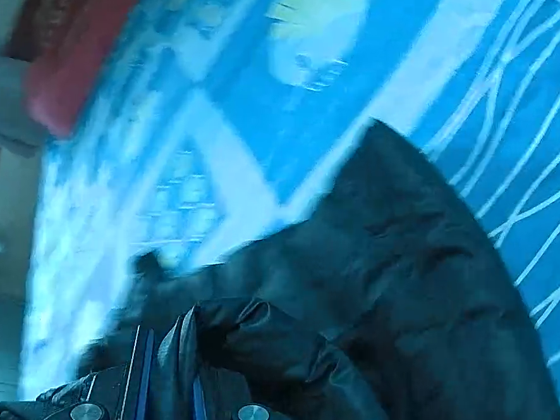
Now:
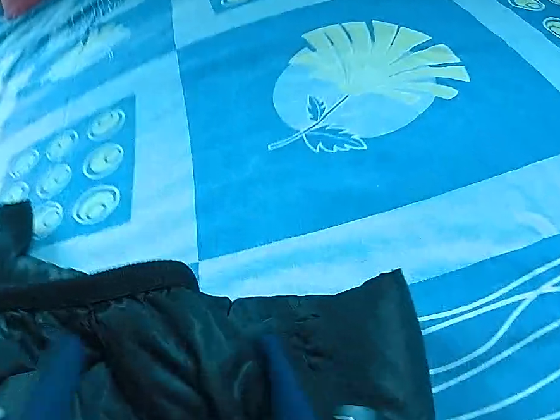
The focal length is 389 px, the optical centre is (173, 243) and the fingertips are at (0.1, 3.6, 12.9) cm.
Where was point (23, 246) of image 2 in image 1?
[165, 280]
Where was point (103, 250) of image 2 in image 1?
[221, 243]
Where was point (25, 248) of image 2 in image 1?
[167, 280]
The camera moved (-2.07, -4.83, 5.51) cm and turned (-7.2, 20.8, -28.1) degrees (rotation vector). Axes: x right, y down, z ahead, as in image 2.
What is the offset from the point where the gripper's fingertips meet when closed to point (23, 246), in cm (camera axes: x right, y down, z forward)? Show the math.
Same point in image 1: (165, 280)
Lens distortion: small
Corrected for the turn = (165, 280) rotated by (7.2, -20.8, 28.1) degrees = (16, 188)
Disparity in y = 188 - 246 = -58 px
Pixels from centre = 188 - 243 = -55 px
Depth = (focal length × move down - pixels from centre × move ahead) / disparity = (389 × (-4.83) - (-55) × 5.51) / (-58) = (-1878.87 - (-303.05)) / (-58) = -1575.82 / (-58) = 27.2 cm
Right of the camera ≈ -11.1 cm
Down from the camera ≈ 0.2 cm
Offset = (right, down, depth) - fingertips = (-11.1, 0.2, 27.2) - (0.1, 3.6, 12.9) = (-11.2, -3.4, 14.3) cm
Between the fingers? no
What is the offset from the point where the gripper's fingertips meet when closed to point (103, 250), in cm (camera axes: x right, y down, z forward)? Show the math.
Same point in image 1: (221, 243)
Lens distortion: small
Corrected for the turn = (221, 243) rotated by (7.2, -20.8, 28.1) degrees = (90, 183)
Disparity in y = 183 - 250 = -67 px
Pixels from centre = 183 - 243 = -60 px
Depth = (focal length × move down - pixels from centre × move ahead) / disparity = (389 × (-4.83) - (-60) × 5.51) / (-67) = (-1878.87 - (-330.6)) / (-67) = -1548.27 / (-67) = 23.1 cm
Right of the camera = (x - centre x) × depth / focal length = (103 - 173) × 23.1 / 389 = -4.2 cm
Down from the camera = (y - centre y) × depth / focal length = (250 - 243) × 23.1 / 389 = 0.4 cm
Offset = (right, down, depth) - fingertips = (-4.2, 0.4, 23.1) - (0.1, 3.6, 12.9) = (-4.3, -3.2, 10.2) cm
Between the fingers? no
